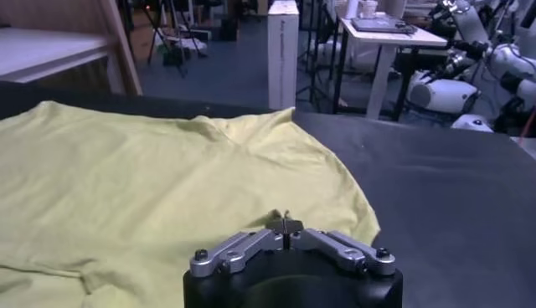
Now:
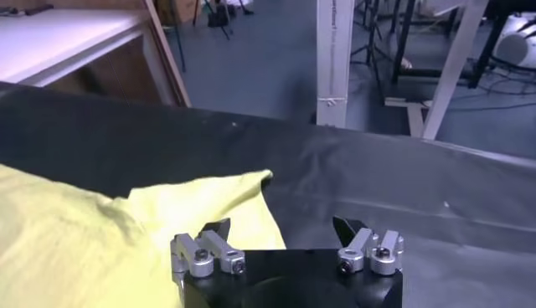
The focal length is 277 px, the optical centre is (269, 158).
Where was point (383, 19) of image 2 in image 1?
[322, 69]
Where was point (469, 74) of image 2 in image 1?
[390, 112]
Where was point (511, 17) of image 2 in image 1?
[417, 72]
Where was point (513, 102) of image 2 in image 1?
hidden
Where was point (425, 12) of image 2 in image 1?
[356, 66]
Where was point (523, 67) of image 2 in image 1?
[429, 110]
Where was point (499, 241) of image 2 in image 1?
[392, 161]
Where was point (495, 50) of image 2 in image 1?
[408, 96]
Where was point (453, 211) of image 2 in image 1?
[365, 149]
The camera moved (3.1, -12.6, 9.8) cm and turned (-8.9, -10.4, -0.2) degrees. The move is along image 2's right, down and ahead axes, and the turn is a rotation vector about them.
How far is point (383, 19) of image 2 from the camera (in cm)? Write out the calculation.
In image 1: (322, 69)
Lens distortion: small
With the camera's turn undone = (322, 69) rotated by (8.9, 10.4, 0.2) degrees = (383, 12)
Disparity in y = 12 − 19 = -7 px, too small to triangulate
Depth ≈ 291.5 cm
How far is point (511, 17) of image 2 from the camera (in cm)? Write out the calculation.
In image 1: (417, 72)
Lens distortion: small
With the camera's turn undone = (417, 72) rotated by (8.9, 10.4, 0.2) degrees = (504, 7)
Disparity in y = 7 − 17 = -10 px
Pixels from centre = 7 − 158 = -151 px
Depth = (focal length × move down − pixels from centre × move ahead) / disparity = (277 × (-12.6) − (-151) × 9.8) / (-10) = (-3490.2 − (-1479.8)) / (-10) = -2010.4 / (-10) = 201.0 cm
